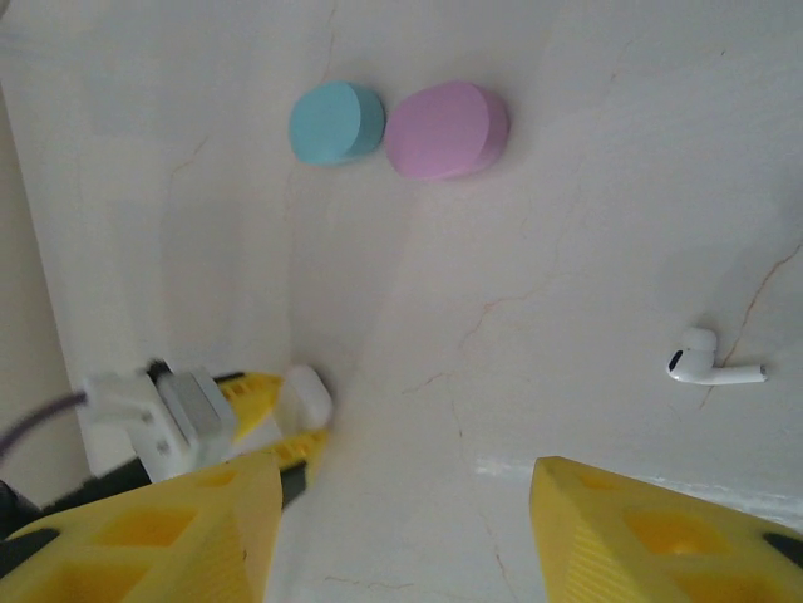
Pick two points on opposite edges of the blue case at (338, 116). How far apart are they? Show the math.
True size ≈ 4.3 cm
Opposite edges: (338, 81), (338, 165)
Apparent size = 165 - 81 = 84 px
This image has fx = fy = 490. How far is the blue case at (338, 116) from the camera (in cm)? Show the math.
Distance from the camera = focal length × true size / apparent size = 490 × 4.3 / 84 = 25.1 cm
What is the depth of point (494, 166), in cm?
23.8
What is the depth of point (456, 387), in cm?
27.4
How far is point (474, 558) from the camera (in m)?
0.28
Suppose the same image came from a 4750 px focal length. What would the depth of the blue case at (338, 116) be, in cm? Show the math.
Distance from the camera = focal length × true size / apparent size = 4750 × 4.3 / 84 = 243.2 cm
